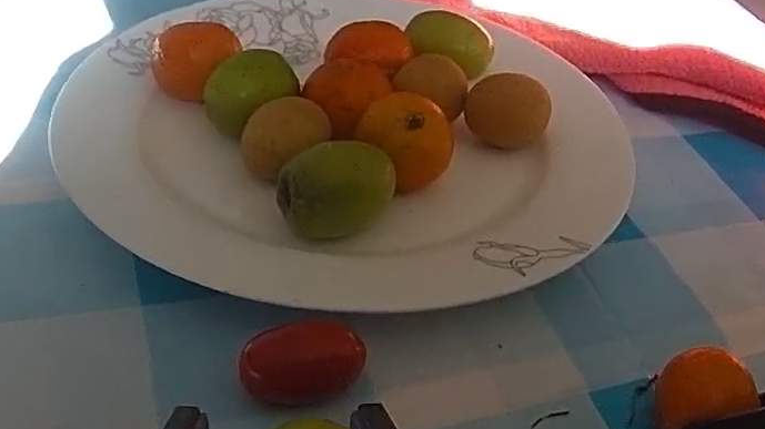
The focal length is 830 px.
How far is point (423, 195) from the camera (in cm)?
26.7
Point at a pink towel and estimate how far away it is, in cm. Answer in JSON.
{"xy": [673, 43], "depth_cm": 32.4}
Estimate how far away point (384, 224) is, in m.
0.254
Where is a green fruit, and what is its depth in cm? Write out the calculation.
Position in the image: (334, 189)
Endpoints: (285, 217), (389, 158)
Size in pixels = sqrt((389 - 285)^2 + (217 - 158)^2) = 120 px
True size: about 3.6 cm
Distance = focal length * true size / size in pixels = 830 * 3.6 / 120 = 24.9 cm
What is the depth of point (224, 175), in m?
0.273
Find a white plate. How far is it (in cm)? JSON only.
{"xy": [143, 164], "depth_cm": 27.1}
